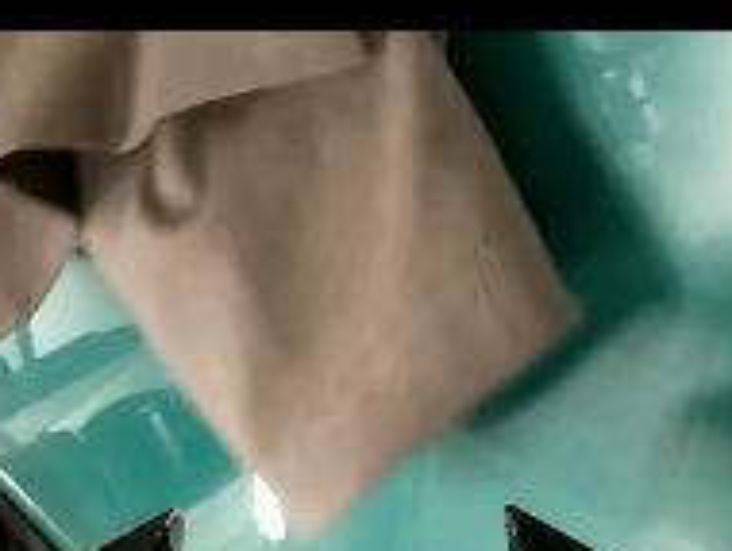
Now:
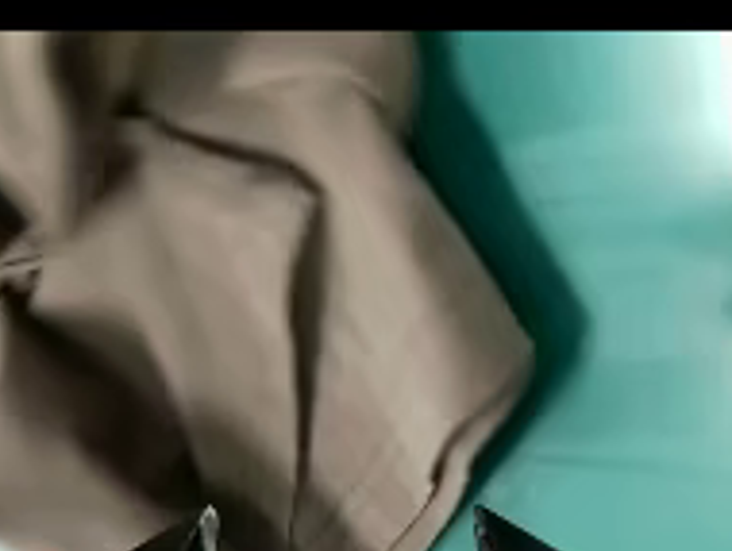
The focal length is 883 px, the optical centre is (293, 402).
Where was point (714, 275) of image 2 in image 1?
out of view
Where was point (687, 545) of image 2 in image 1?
out of view
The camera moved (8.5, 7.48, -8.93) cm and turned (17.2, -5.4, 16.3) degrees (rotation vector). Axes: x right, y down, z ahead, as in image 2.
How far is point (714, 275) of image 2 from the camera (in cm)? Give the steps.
Match in image 1: out of view, so can't triangulate
Estimated depth: about 15.7 cm
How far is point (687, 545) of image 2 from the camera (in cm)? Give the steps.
Match in image 1: out of view, so can't triangulate
Estimated depth: about 18.4 cm
